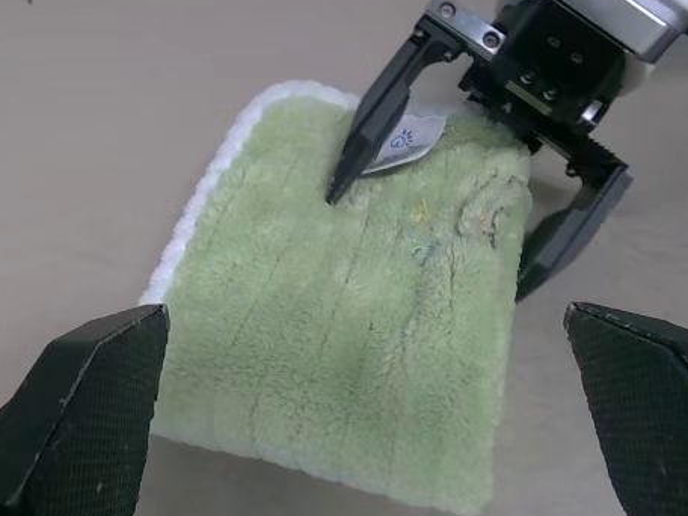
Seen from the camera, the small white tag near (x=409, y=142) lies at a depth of 22.1 cm.
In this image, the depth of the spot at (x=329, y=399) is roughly 16.6 cm.
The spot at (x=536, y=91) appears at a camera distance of 20.1 cm.
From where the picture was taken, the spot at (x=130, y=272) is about 21.9 cm away.
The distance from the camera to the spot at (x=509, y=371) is 18.4 cm.
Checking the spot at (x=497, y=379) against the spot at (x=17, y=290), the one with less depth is the spot at (x=497, y=379).
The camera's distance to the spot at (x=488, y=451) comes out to 16.1 cm.
